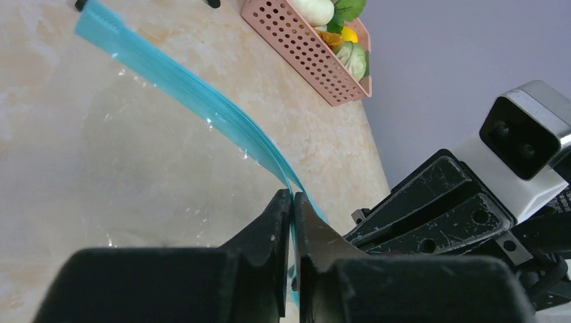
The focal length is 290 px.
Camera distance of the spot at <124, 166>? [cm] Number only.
27.9
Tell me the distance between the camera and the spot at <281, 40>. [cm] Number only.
49.8
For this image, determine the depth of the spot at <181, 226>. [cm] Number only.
30.7
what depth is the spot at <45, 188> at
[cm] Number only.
23.0
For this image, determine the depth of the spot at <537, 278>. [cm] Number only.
24.6
